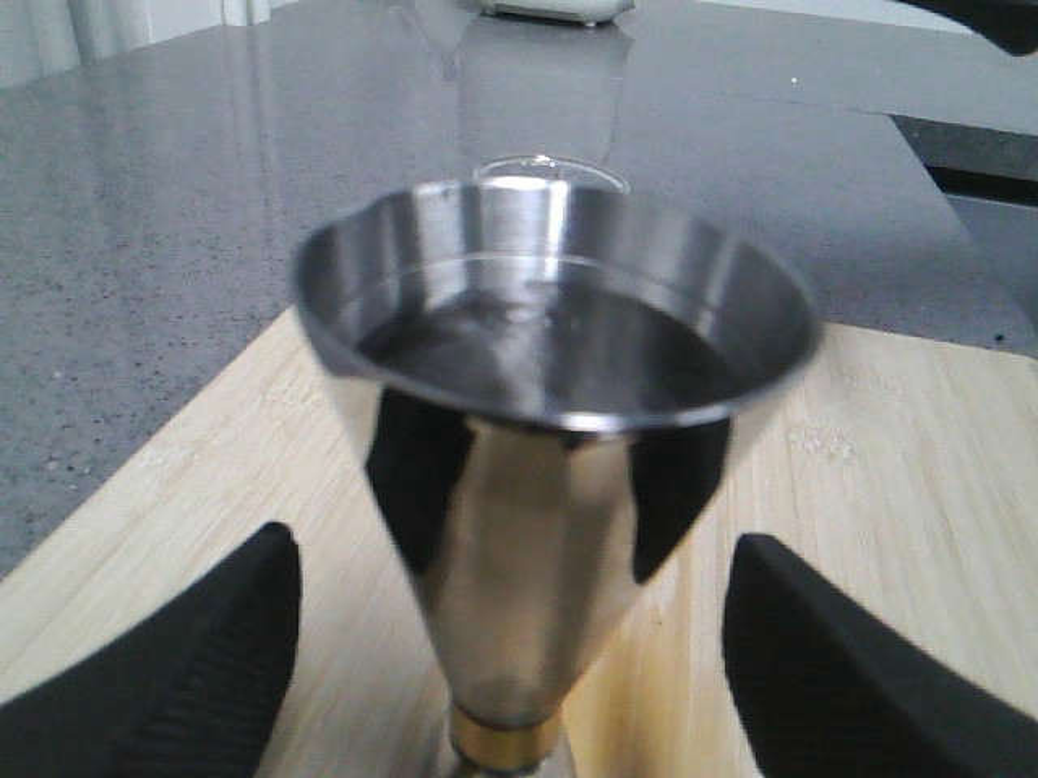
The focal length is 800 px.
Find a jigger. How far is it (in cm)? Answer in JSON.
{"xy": [553, 357], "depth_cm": 8.8}
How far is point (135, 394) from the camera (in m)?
0.270
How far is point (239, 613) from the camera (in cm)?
9.2
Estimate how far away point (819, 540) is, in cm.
21.2
